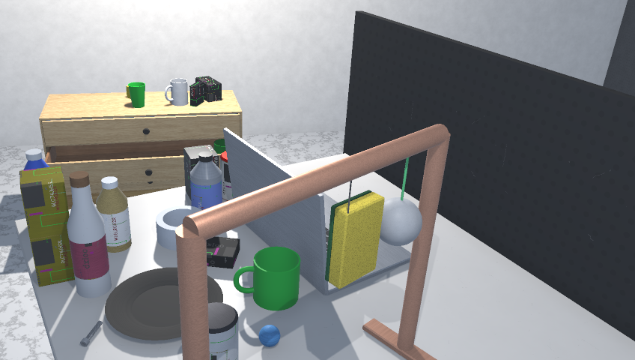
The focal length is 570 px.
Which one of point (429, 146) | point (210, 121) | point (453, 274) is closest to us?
point (429, 146)

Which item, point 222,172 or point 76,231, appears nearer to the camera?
point 76,231

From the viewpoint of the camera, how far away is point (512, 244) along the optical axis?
120.9 centimetres

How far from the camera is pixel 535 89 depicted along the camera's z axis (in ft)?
3.57

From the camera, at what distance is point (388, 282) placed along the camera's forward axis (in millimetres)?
1125

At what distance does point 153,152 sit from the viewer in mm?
2583

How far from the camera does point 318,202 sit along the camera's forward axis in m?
0.97

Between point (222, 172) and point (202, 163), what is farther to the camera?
point (222, 172)

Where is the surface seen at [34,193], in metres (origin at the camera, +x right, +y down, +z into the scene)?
(-0.480, 0.022, 0.970)

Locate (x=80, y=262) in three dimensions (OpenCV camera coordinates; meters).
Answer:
(-0.411, 0.142, 0.994)

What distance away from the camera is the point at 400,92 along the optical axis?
1.42 metres

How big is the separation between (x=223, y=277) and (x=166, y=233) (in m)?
0.16

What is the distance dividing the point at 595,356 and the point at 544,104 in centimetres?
45.6

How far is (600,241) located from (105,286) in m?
0.90

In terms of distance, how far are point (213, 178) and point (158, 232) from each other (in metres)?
0.17

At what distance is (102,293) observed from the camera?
1036mm

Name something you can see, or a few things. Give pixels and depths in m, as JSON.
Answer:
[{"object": "ball", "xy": [269, 335], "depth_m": 0.926}, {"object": "bottle", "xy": [114, 215], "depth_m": 1.123}, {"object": "box", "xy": [47, 223], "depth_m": 1.003}, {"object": "mug", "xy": [270, 283], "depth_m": 1.002}]

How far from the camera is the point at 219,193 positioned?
128.1cm
